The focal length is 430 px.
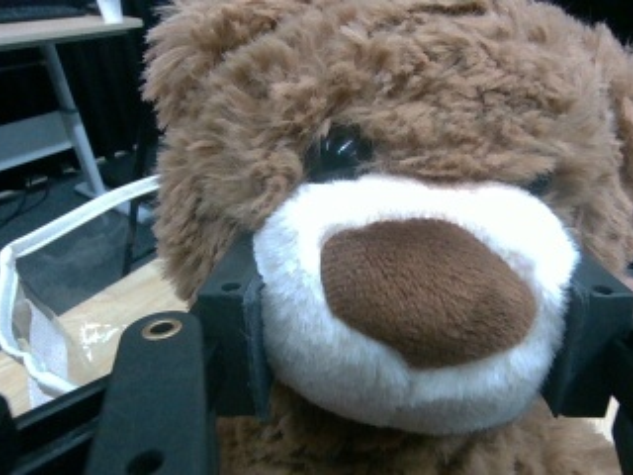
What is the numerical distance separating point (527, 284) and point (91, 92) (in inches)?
93.60

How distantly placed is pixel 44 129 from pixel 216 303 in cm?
200.2

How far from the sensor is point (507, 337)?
7.2cm

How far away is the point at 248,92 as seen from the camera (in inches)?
3.59

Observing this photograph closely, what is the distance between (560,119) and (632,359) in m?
0.048

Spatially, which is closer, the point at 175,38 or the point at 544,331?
the point at 544,331

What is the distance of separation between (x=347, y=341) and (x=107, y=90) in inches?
94.07

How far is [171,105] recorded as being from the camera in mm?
100

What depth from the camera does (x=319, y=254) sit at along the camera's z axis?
8.1cm

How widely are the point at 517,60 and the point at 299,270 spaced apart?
6.1 centimetres

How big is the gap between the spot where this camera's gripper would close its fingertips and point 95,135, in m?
2.372

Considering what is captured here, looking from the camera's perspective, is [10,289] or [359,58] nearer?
[359,58]

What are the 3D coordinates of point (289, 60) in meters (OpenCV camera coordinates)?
(-0.005, -0.036, 0.088)

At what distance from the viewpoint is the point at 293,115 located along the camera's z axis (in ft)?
0.286

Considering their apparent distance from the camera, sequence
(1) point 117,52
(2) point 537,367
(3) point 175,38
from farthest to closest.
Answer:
1. (1) point 117,52
2. (3) point 175,38
3. (2) point 537,367

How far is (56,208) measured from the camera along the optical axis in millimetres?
1906

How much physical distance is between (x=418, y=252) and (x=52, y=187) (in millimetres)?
2346

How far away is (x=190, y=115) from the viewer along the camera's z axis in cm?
10.0

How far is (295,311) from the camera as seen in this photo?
78 millimetres

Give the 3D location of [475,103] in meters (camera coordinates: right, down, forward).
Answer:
(0.032, -0.027, 0.083)

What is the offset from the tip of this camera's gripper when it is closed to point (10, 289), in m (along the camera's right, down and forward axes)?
(-0.191, 0.027, 0.146)

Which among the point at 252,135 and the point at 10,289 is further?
the point at 10,289

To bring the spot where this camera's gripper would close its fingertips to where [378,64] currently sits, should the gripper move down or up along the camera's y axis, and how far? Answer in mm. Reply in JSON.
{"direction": "up", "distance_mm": 37}

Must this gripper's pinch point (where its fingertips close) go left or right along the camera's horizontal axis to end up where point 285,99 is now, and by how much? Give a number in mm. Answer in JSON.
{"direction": "left", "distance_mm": 26}

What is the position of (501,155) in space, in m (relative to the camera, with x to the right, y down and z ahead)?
(0.037, -0.016, 0.083)

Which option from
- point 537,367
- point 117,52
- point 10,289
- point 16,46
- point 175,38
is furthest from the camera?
point 117,52

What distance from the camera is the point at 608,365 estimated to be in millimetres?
74
